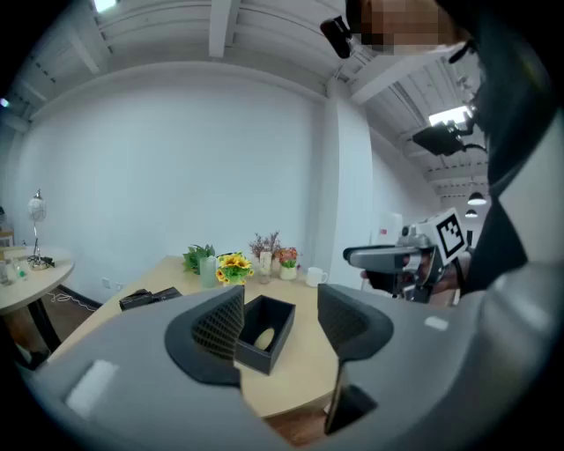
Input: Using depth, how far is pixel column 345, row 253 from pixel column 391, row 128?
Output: It comes to 119.0 in.
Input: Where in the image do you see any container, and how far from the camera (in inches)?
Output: column 264, row 335, 13.7 in
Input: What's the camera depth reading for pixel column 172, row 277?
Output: It's about 22.1 in away.
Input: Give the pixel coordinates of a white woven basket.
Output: I can't tell, because I don't see any white woven basket.
